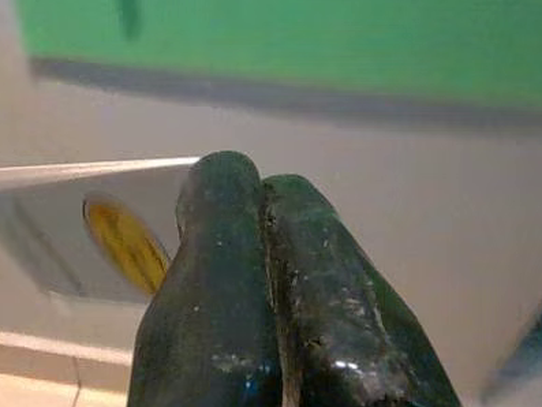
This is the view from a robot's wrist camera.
Q: I'd like to know the distance between pixel (258, 85) and pixel (332, 74). [mm] A rough figure will do. Use a full sentence.
A: The distance of pixel (258, 85) from pixel (332, 74) is about 67 millimetres.
Q: How much further from the lens than pixel (314, 287) is pixel (275, 26), in mm? A rough figure will do. Use a full sentence.
A: Along the optical axis, pixel (275, 26) is offset behind pixel (314, 287) by 397 millimetres.
Q: How far apart are pixel (275, 26) and pixel (410, 163) in real space, point to point, in mm? A rough figure will do. Use a full sentence.
A: Pixel (275, 26) and pixel (410, 163) are 197 millimetres apart.
Q: Figure out the depth difference between pixel (410, 163) and the closer pixel (318, 23)
[mm] A rough figure will do. Use a full sentence.
A: The distance from the camera to pixel (410, 163) exceeds that to pixel (318, 23) by 99 millimetres.
